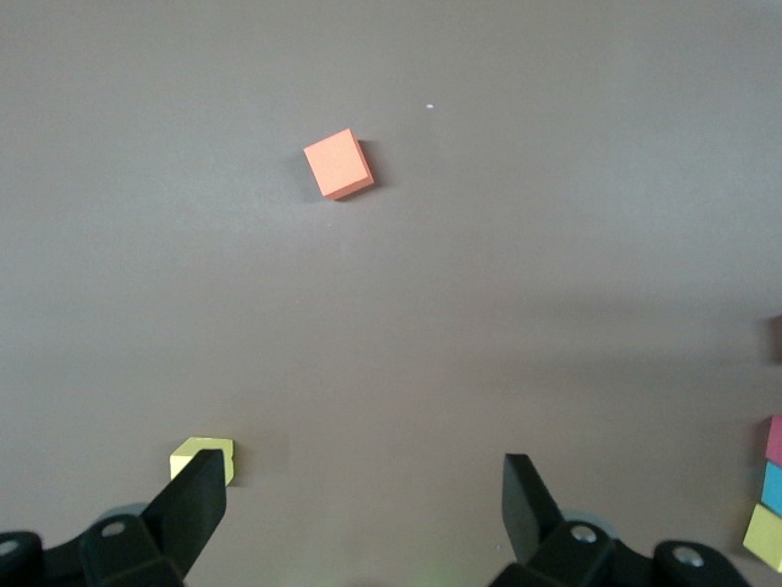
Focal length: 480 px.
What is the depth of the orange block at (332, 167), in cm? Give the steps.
Physical size ≈ 6.1 cm
Opposite edges: (315, 175), (362, 155)
Size in the image = √((362 - 315)² + (175 - 155)²) = 51 px
Depth = focal length × physical size / size in the image = 480 × 6.1 / 51 = 57.4 cm
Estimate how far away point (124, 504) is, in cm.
70.6
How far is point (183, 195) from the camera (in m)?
0.637
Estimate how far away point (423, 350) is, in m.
0.642
